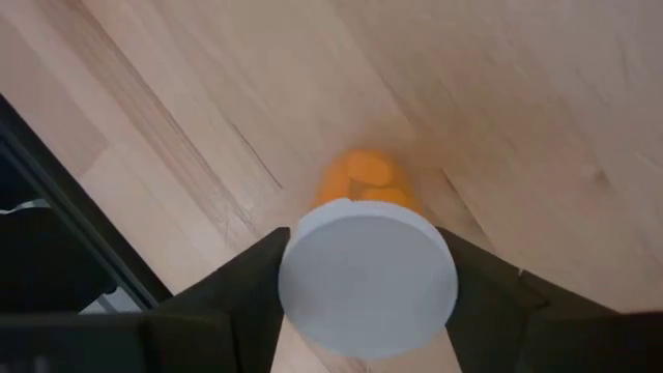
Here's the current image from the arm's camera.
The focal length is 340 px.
Q1. How far is the white cap from where the picture was taken in inches? Digits only.
A1. 3.4

Q2. Not the length, the width: how wide is the white cap in inches? Digits only.
A2. 1.7

